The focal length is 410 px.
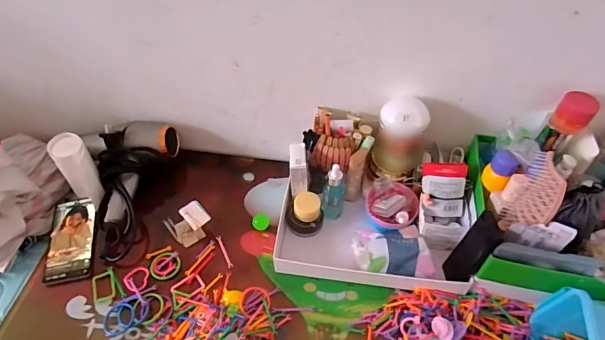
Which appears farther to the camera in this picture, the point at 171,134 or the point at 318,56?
the point at 171,134

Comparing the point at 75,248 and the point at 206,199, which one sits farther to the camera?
the point at 206,199

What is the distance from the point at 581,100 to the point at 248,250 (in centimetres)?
53.9

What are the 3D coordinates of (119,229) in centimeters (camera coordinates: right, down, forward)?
(-30.2, 9.7, 67.9)

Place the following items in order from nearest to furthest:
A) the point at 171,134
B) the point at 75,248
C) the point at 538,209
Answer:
the point at 538,209
the point at 75,248
the point at 171,134

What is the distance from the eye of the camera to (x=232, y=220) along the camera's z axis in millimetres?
726

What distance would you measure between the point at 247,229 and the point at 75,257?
27.6 centimetres

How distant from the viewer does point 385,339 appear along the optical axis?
1.938 feet

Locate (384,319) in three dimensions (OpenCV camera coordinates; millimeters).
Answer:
(120, 221, 608)

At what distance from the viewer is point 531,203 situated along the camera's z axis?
1.757ft

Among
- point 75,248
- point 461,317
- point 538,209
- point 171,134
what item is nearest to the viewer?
point 538,209

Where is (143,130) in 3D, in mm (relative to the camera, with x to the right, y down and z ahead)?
(-283, -70, 735)

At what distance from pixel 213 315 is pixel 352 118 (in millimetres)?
372

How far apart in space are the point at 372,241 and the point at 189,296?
0.294 meters

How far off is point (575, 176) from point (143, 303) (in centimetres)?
69.1

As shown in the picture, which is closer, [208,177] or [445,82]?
[445,82]

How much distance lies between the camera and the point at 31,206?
2.349ft

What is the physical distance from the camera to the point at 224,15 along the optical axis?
62.5 cm

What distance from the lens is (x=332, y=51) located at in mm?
620

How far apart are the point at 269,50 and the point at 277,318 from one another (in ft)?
1.316

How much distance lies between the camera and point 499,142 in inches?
24.49

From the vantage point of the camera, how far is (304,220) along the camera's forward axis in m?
0.684

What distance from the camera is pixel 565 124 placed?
586 millimetres
